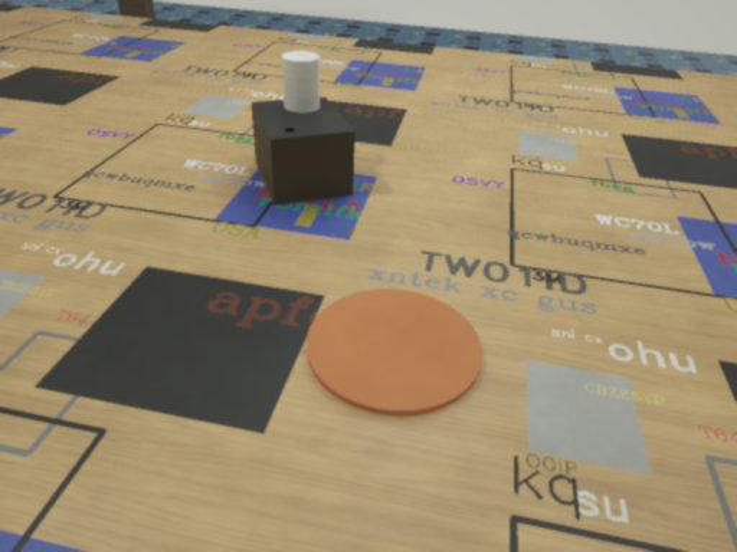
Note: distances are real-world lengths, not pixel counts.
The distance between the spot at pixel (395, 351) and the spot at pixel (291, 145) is 189 mm.
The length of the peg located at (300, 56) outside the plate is 40 mm.
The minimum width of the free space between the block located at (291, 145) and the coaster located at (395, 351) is 127 mm.
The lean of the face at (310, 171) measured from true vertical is 0 deg.
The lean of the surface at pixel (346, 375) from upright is 90 deg.
